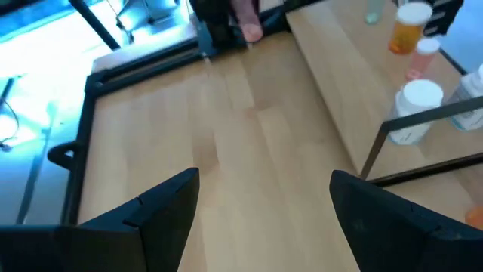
Can you tell me how I should move the hand, sideways, vertically and forward or back, to get to the pale round cap at (421, 95)? [centimeters] 19.0 centimetres right; 0.8 centimetres up; 17.8 centimetres forward
gripper to the white cap at (415, 12): go left or go right? right
Tell me whether the white cap at (415, 12) is above or below the gripper axis in the wrist view, and how far. [centimeters] 11.0 centimetres up
What's the camera's distance to the white cap at (415, 12)? [centimeters] about 36.3 centimetres
